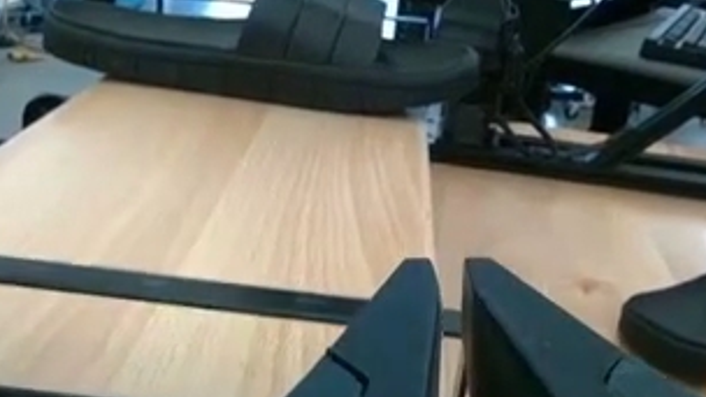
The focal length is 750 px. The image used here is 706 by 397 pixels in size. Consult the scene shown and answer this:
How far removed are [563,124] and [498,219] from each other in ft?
1.524

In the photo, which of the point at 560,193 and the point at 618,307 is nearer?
the point at 618,307

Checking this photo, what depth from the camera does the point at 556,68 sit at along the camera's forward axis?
1.075m

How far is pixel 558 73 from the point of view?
1076 millimetres

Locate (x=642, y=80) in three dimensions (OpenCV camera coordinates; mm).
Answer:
(397, -163, 1012)

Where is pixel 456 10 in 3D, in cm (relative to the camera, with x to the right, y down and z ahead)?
(10.1, -18.5, 72.4)

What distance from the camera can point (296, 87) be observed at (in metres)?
0.438

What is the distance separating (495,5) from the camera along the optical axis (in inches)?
28.03

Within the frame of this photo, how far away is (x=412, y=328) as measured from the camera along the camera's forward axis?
0.081m

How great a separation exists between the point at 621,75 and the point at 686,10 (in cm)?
37.8

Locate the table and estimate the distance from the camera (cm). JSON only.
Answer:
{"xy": [579, 272], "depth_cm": 60.7}

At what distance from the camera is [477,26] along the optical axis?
2.361ft

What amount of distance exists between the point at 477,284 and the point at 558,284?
51.6cm

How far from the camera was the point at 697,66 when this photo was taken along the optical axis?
39.24 inches

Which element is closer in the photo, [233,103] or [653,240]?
[233,103]

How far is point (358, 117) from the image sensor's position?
43.9 cm

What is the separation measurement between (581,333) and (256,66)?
381 mm

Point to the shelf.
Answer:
(207, 212)

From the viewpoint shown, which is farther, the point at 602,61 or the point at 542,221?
the point at 602,61
